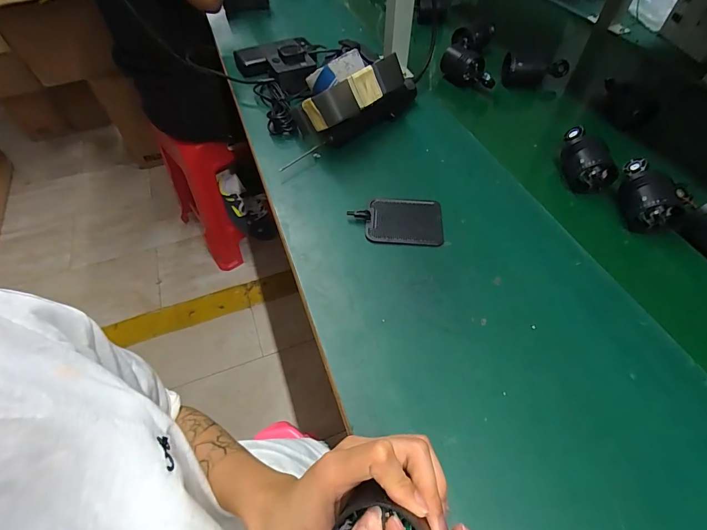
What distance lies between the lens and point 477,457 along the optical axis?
12.39 inches

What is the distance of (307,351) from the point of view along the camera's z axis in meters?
1.148

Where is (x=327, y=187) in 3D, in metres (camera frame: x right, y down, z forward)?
(-0.038, -0.112, 0.517)

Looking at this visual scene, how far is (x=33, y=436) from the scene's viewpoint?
191mm

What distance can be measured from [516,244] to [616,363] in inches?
6.65

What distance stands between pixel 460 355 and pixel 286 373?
2.792 ft

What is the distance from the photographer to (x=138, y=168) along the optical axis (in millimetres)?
1822

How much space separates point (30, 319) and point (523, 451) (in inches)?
15.22

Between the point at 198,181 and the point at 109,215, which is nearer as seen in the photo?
the point at 198,181

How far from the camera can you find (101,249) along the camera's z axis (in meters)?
1.422

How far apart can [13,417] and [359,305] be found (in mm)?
284

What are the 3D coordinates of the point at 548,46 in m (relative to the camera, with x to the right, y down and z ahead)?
(0.541, -0.605, 1.001)

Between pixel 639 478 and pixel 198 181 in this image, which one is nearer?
pixel 639 478

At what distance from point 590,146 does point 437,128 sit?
23.0cm

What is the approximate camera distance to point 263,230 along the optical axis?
121.8cm

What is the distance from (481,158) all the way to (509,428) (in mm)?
392

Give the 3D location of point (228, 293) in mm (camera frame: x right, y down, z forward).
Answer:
(-455, 104, 1314)

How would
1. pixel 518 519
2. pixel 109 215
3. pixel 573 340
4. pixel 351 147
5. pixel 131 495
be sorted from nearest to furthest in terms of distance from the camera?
pixel 131 495
pixel 518 519
pixel 573 340
pixel 351 147
pixel 109 215

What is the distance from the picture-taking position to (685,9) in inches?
32.20

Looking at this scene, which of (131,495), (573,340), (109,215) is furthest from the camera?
(109,215)

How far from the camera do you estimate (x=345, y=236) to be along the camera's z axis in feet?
1.527

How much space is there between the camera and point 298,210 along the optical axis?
49.3 cm

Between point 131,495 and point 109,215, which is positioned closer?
point 131,495
